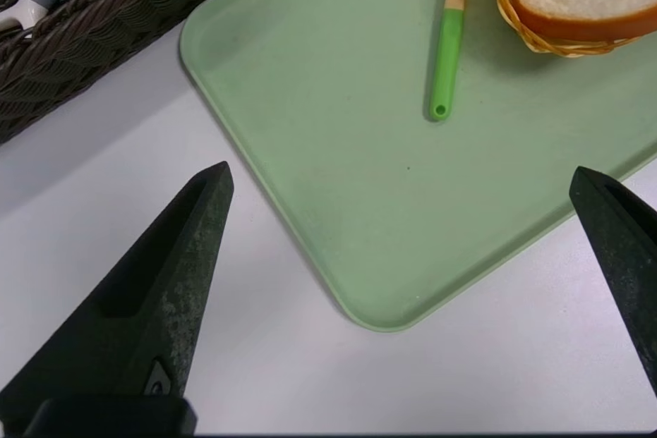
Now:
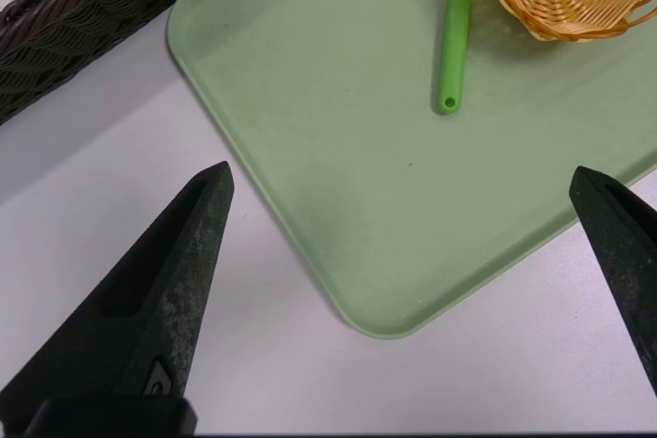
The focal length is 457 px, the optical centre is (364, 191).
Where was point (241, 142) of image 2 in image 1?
[248, 145]
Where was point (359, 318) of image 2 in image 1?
[360, 313]
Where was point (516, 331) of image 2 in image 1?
[508, 325]
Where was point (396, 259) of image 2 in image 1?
[395, 257]
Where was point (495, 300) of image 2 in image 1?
[488, 295]
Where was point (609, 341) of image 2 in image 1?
[595, 333]
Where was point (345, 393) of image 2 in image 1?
[347, 385]
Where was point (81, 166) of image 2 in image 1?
[96, 170]
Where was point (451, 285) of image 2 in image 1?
[447, 281]
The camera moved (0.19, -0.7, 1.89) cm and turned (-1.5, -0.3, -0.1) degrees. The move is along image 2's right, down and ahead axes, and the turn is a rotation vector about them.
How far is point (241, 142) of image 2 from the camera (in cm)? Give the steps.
Same point in image 1: (248, 145)
Lens distortion: small
Corrected for the turn = (248, 145) rotated by (1.5, 0.3, 0.1) degrees = (250, 133)
Shift in x = 250 - 241 = 9 px, too small to triangulate
Depth by eye ~ 30.5 cm
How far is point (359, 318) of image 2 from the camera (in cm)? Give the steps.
Same point in image 1: (360, 313)
Lens distortion: small
Corrected for the turn = (360, 313) rotated by (1.5, 0.3, 0.1) degrees = (362, 300)
Shift in y = 300 - 318 = -18 px
Pixels from centre = 300 - 191 = 109 px
Depth = (focal length * move down - pixels from centre * move ahead) / shift = (457 * (-0.7) - 109 * 1.89) / (-18) = (-319.9 - 206.01) / (-18) = -525.91 / (-18) = 29.2 cm
